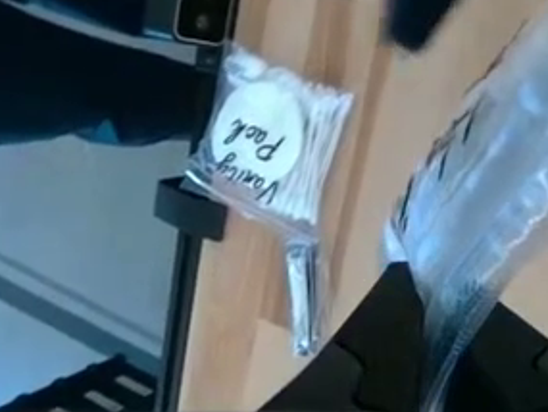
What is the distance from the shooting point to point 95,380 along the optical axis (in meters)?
0.713

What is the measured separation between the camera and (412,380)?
6.5cm

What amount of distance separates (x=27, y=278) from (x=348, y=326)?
78.36 inches

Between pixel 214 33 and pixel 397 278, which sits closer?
pixel 397 278

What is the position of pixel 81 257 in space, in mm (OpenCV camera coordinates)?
(-512, 136, 1785)

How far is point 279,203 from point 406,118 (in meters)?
0.090

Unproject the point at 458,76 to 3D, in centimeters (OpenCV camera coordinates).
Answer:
(10.0, -7.0, 32.6)

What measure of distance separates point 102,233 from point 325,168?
1435 mm

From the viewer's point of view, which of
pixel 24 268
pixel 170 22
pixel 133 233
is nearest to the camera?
pixel 170 22

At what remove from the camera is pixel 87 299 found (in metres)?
1.797

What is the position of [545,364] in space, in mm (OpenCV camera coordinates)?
(30, 18, 66)

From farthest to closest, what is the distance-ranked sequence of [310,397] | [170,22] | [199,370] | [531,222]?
[199,370]
[170,22]
[531,222]
[310,397]

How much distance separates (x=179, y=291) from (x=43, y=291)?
156.1 cm

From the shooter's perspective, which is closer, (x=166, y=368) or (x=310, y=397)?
(x=310, y=397)

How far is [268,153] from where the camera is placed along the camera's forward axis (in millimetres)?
362

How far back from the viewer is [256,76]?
1.202 feet

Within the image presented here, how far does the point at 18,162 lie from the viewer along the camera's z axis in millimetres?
1871

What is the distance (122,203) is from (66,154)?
0.231 metres

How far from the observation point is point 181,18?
0.359m

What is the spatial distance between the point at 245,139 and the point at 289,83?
4.1cm

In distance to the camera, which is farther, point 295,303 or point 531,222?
point 295,303

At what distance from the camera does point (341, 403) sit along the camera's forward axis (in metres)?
0.061

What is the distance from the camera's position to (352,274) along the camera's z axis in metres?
0.379
